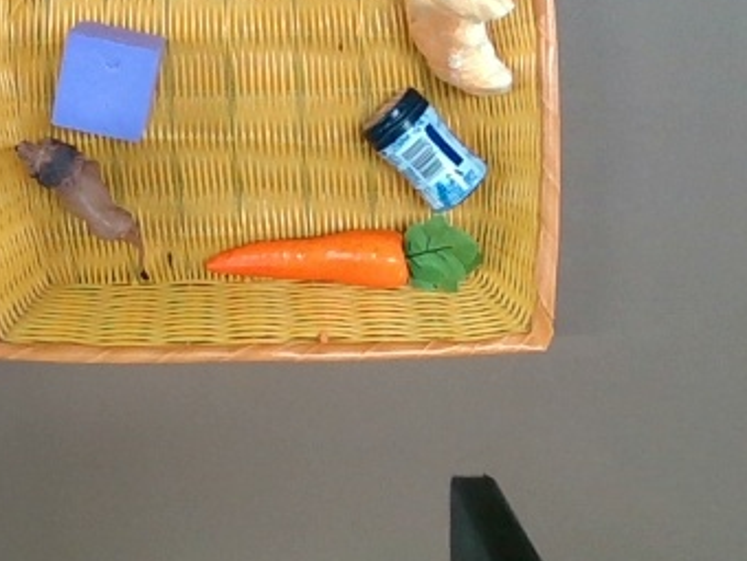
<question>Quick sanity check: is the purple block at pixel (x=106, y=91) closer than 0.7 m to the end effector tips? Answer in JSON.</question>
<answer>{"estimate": true}</answer>
